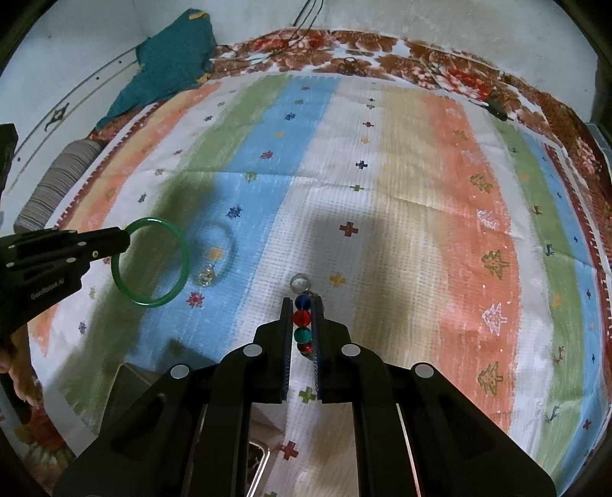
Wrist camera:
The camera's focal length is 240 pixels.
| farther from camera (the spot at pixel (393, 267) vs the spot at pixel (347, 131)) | The spot at pixel (347, 131) |
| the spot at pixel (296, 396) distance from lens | 17.9 centimetres |
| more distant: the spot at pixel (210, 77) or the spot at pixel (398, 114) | The spot at pixel (210, 77) |
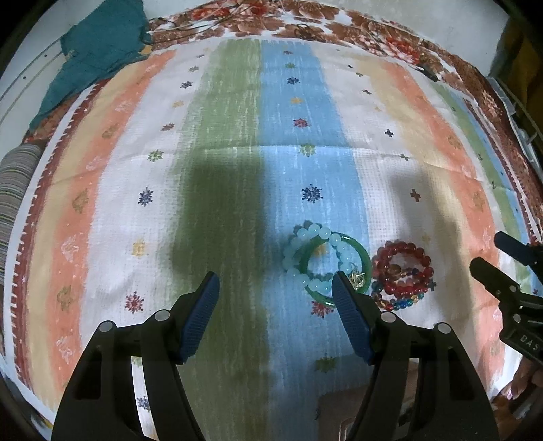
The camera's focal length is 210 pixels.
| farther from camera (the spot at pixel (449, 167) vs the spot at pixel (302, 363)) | The spot at pixel (449, 167) |
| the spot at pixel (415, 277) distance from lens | 19.2 centimetres |
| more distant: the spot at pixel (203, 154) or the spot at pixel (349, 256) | The spot at pixel (203, 154) |
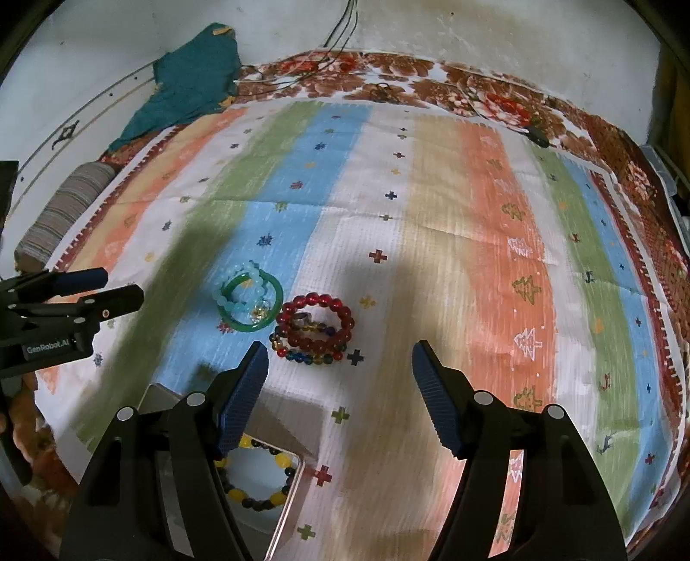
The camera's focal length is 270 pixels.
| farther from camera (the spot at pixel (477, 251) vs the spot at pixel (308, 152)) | The spot at pixel (308, 152) |
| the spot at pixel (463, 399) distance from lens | 7.5 centimetres |
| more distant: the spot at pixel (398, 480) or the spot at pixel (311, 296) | The spot at pixel (311, 296) |
